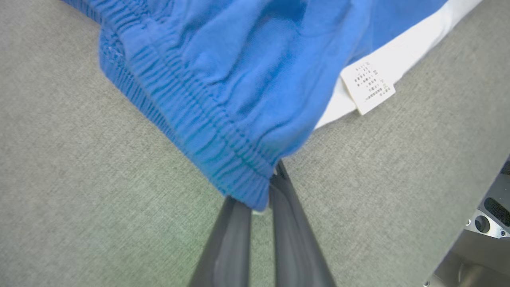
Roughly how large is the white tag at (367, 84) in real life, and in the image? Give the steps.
Physical span ≈ 2.7 cm
Edge pixels: (353, 63), (380, 103)
Span in the image = √((380 − 353)² + (103 − 63)²) = 48 px
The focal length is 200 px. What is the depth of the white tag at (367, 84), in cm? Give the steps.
Distance from the camera = focal length × physical span ÷ span in the image = 200 × 2.7 ÷ 48 = 11.2 cm
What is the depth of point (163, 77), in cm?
8.9
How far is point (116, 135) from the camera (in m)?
0.108
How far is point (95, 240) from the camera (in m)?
0.101
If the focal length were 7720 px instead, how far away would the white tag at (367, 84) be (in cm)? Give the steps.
Distance from the camera = focal length × physical span ÷ span in the image = 7720 × 2.7 ÷ 48 = 434.2 cm
